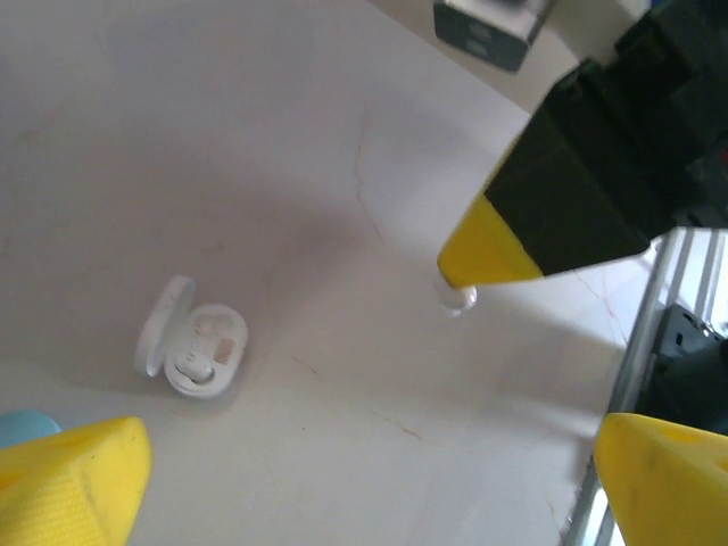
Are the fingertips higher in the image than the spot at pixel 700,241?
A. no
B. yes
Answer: A
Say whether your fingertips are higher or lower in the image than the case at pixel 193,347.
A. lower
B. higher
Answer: A
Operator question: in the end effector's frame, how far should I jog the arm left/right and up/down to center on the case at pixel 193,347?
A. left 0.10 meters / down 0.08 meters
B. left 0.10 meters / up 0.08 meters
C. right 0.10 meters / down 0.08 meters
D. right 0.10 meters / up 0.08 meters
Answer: A
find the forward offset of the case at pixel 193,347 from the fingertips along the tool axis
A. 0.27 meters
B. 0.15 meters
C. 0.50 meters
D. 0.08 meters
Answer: B
